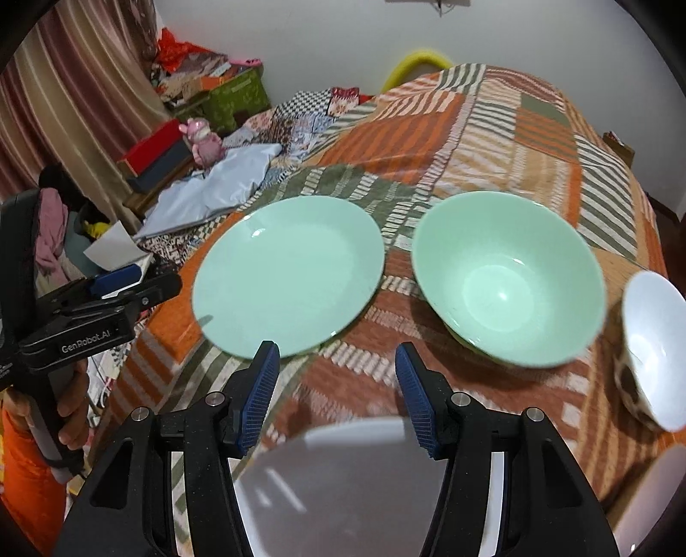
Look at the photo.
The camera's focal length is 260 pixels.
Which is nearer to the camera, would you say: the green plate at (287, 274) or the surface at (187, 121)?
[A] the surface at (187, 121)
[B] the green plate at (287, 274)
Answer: [B] the green plate at (287, 274)
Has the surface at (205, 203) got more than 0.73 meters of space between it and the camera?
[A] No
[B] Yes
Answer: [A] No
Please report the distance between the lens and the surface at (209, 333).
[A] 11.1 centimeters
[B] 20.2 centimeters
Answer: [B] 20.2 centimeters
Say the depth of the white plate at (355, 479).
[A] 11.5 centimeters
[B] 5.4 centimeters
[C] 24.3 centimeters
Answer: [A] 11.5 centimeters
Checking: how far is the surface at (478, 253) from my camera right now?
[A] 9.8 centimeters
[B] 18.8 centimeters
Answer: [B] 18.8 centimeters
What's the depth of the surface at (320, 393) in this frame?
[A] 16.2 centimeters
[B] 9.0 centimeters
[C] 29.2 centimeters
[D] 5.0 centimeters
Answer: [A] 16.2 centimeters
